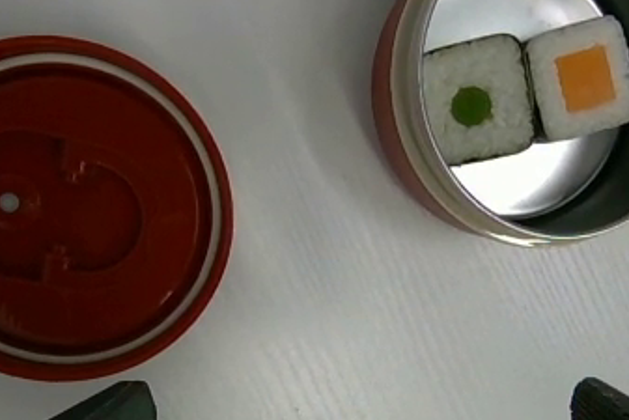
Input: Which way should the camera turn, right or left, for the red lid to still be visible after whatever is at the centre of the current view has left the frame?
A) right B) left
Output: B
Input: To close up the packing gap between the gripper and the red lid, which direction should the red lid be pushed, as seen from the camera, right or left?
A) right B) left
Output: A
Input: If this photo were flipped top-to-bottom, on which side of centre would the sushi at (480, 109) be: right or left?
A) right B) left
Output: A
